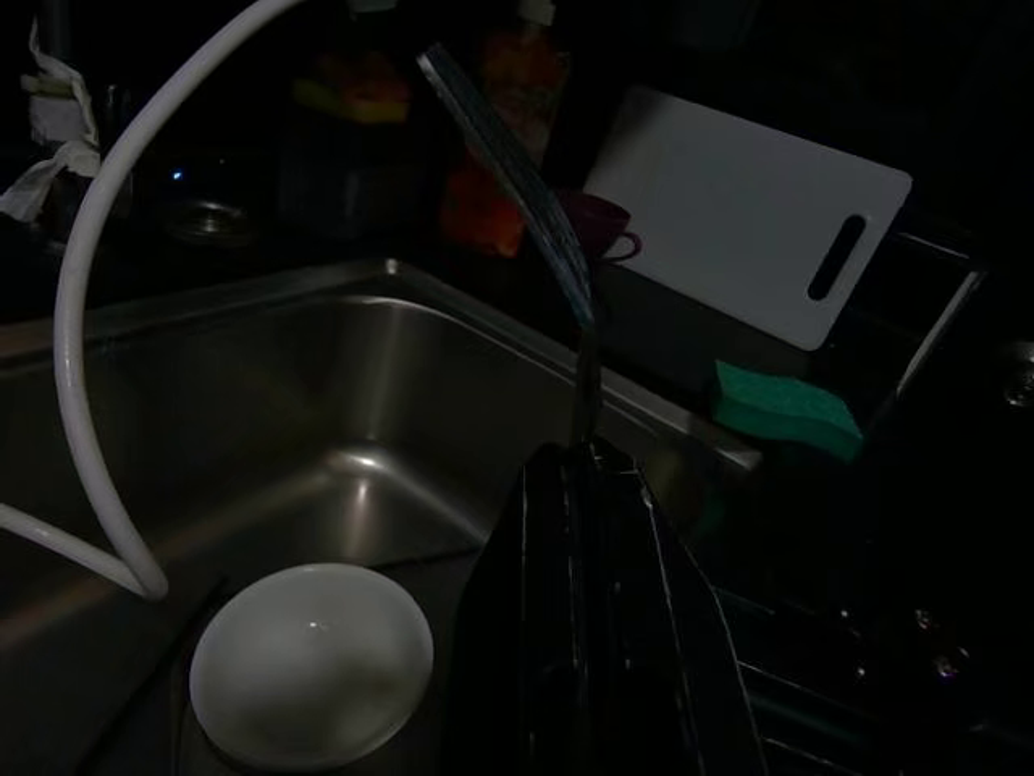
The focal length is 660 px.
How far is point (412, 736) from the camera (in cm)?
42.1
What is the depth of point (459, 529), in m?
0.577
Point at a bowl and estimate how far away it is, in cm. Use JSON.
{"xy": [311, 670], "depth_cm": 43.3}
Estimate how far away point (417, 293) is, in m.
0.585
